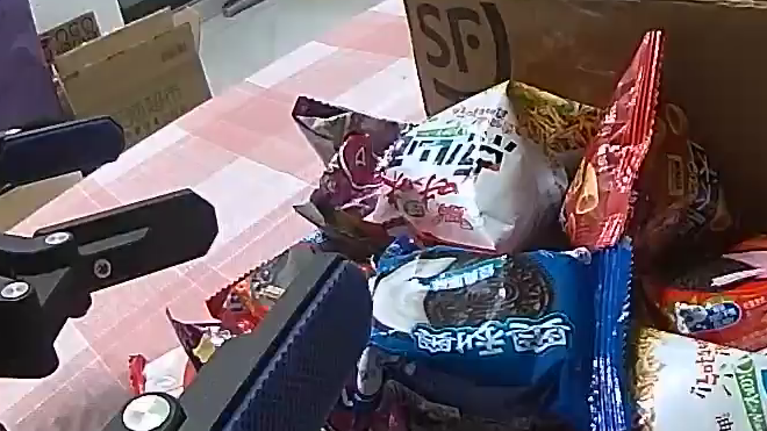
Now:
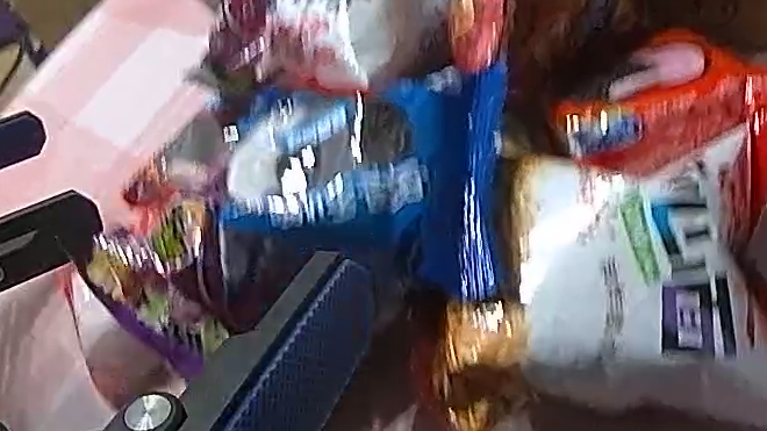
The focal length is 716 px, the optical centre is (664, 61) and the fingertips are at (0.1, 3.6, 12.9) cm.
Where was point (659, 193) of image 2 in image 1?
out of view
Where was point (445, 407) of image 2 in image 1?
out of view
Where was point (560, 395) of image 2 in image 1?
out of view
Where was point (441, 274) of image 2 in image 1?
[571, 412]
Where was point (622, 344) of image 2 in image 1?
out of view
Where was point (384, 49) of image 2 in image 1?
[508, 218]
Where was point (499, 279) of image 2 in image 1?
[626, 420]
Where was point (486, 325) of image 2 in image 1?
out of view
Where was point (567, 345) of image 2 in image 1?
out of view
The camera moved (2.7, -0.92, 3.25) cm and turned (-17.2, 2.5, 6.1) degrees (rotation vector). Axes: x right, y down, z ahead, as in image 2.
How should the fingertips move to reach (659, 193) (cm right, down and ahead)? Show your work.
Match in image 1: out of view, so can't triangulate
Depth by eye ≈ 16.6 cm
Right of the camera = (x - centre x) · depth / focal length = (659 - 664) · 16.6 / 716 = -0.1 cm
Down from the camera = (y - centre y) · depth / focal length = (193 - 61) · 16.6 / 716 = 3.1 cm
Offset = (right, down, depth) - fingertips = (-0.1, 3.1, 16.6) - (0.1, 3.6, 12.9) = (-0.2, -0.5, 3.7) cm
Between the fingers? no
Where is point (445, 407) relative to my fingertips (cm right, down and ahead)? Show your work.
Match in image 1: out of view, so can't triangulate
Depth by eye ≈ 15.5 cm
Right of the camera ≈ -5.4 cm
Down from the camera ≈ 8.5 cm
Offset = (right, down, depth) - fingertips = (-5.4, 8.5, 15.5) - (0.1, 3.6, 12.9) = (-5.5, 4.9, 2.6) cm
Between the fingers? no
